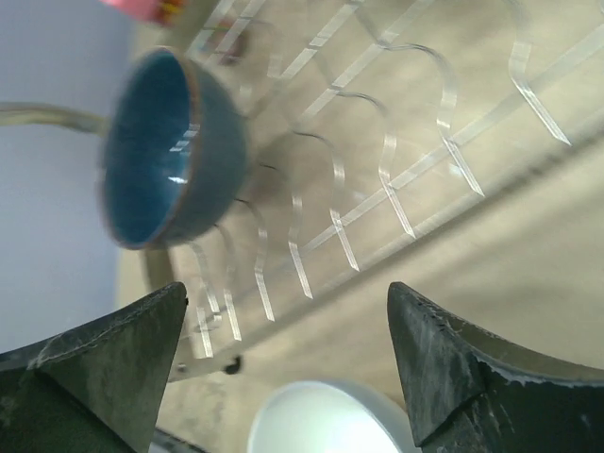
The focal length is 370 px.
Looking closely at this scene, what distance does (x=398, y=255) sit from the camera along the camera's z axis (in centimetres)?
24.4

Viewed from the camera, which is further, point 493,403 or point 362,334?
point 362,334

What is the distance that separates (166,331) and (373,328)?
0.160 m

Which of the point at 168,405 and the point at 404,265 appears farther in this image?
the point at 168,405

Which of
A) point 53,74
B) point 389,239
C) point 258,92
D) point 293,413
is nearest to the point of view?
point 293,413

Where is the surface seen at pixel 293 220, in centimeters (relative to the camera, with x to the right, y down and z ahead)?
(-1.2, -0.8, 31.0)

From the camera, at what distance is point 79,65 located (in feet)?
1.838

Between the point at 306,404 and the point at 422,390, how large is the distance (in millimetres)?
136

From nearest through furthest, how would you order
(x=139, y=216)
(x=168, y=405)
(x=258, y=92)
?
(x=139, y=216) < (x=258, y=92) < (x=168, y=405)

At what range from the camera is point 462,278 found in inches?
8.50

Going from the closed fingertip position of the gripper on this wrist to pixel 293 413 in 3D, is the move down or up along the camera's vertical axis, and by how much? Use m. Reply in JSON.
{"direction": "down", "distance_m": 0.090}

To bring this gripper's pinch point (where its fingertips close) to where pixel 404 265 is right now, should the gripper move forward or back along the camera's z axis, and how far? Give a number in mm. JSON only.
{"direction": "forward", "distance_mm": 92}

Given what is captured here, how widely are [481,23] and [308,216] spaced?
0.572ft

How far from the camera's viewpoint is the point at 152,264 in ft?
0.996

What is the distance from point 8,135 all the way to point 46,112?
23.0 centimetres

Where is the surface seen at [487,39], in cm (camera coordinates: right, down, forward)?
(10.8, -11.4, 21.7)

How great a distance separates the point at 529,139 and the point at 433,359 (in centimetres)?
15.9

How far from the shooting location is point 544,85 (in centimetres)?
19.6

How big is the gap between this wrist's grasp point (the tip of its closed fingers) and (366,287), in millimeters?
122

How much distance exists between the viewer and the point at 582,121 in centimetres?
18.4

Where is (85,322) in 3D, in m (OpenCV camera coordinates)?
(-0.318, 0.133, 0.522)

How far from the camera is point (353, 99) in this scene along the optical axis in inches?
10.98

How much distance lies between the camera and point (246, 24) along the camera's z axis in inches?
14.71

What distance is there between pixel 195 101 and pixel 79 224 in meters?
0.427

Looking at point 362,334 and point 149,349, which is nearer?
point 149,349

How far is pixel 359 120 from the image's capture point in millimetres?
274

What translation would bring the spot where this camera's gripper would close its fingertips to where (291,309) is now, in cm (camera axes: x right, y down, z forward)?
(-0.5, 4.0, 15.5)
